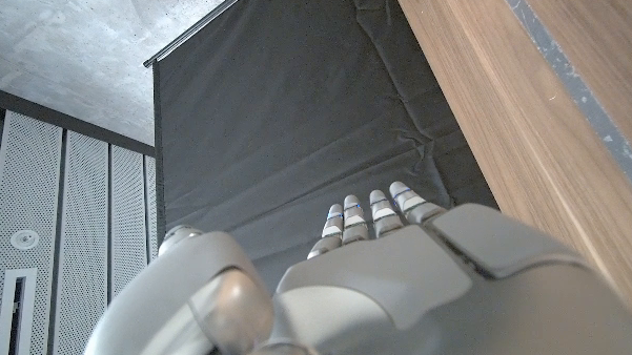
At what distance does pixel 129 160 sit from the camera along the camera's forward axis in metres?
1.40

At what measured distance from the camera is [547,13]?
0.723 feet

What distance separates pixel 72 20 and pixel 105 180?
0.69 m

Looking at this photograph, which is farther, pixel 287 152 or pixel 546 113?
pixel 287 152

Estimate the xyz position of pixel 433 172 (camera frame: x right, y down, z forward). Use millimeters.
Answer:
(245, -9, 484)

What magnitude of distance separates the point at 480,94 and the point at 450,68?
94 mm

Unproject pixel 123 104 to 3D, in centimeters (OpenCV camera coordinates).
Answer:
(-99.9, -34.8, 123.4)

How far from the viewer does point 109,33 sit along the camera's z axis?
0.94 metres

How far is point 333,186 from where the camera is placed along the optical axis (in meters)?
0.56

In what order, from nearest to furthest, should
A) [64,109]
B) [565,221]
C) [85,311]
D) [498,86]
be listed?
[565,221], [498,86], [85,311], [64,109]

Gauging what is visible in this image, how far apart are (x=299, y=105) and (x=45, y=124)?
1305 mm

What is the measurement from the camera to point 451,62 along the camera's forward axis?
1.411 feet

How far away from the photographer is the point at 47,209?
3.325 ft

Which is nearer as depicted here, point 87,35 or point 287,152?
point 287,152

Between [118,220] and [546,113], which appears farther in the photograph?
[118,220]

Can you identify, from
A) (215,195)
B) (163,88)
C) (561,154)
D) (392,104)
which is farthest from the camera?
(163,88)

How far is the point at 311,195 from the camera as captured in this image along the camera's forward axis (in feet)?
1.87

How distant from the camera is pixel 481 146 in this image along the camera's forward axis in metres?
0.43

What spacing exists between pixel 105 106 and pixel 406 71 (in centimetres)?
145.6

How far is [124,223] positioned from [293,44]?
1.24m

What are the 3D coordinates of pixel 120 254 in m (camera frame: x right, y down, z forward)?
(-0.976, 0.355, 1.174)

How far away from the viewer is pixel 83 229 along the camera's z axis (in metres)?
1.09

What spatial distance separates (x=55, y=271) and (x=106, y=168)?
51.1 centimetres
